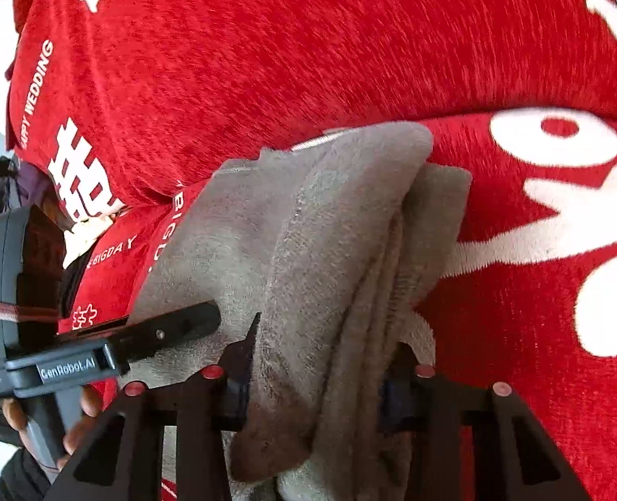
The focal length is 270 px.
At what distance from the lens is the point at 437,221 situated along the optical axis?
0.108 metres

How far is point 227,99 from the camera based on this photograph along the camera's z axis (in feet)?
0.641

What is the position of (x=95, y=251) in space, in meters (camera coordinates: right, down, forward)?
(-0.486, 0.001, 0.479)

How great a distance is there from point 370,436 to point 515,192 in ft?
0.443

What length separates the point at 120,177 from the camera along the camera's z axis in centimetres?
36.2

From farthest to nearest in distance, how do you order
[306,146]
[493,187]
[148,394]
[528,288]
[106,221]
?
[106,221] → [306,146] → [493,187] → [528,288] → [148,394]

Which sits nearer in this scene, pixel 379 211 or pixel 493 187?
pixel 379 211

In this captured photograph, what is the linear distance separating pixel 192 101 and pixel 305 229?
19.4 centimetres

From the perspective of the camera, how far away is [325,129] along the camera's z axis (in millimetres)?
209

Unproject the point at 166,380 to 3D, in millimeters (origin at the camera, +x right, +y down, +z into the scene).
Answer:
(-82, 74, 127)

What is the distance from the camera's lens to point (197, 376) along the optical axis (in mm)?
74

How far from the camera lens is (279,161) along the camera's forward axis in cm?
20.8

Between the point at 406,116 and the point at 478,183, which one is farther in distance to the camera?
the point at 406,116

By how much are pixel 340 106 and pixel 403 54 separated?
0.066 m

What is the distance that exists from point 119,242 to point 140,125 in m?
0.280

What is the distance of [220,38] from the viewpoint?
0.470ft

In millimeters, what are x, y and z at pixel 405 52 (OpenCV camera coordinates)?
(60, -125, 129)

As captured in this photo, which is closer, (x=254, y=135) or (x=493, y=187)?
(x=493, y=187)

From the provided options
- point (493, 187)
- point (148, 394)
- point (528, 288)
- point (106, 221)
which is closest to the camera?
point (148, 394)

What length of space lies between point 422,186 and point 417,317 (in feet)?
0.195

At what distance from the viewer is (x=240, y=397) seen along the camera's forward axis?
2.77 inches

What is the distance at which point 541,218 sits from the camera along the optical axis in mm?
99
